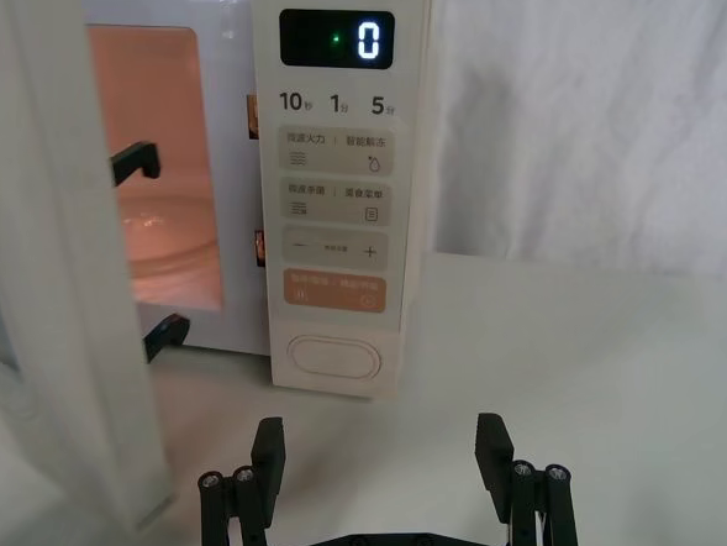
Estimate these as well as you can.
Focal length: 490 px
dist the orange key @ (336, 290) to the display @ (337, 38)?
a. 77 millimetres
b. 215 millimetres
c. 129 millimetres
c.
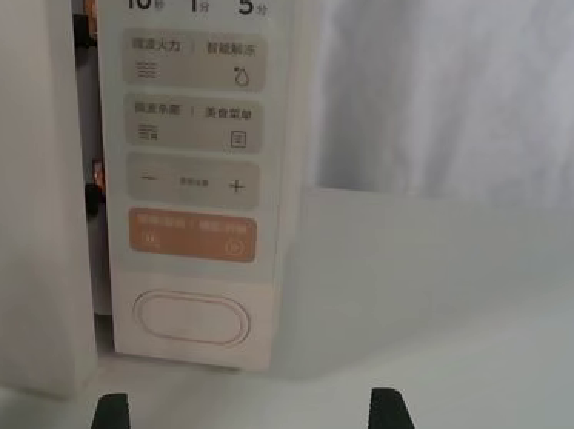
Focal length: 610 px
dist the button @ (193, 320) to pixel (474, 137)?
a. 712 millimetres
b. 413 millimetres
b.
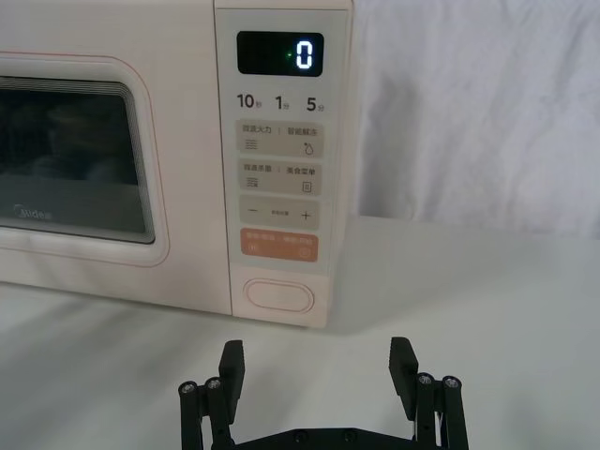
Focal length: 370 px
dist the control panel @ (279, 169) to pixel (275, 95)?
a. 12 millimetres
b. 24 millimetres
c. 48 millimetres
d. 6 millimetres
c.
